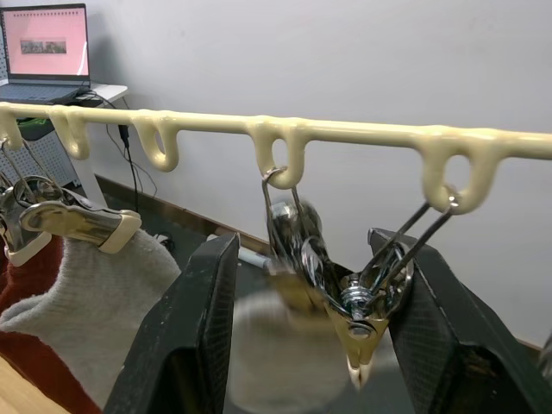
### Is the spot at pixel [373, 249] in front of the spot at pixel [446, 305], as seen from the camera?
no

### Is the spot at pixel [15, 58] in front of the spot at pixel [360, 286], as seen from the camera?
no

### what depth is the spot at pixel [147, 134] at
about 9.9cm

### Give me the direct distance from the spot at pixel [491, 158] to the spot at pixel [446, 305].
about 3.3cm

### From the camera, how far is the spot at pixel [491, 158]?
about 7.1cm

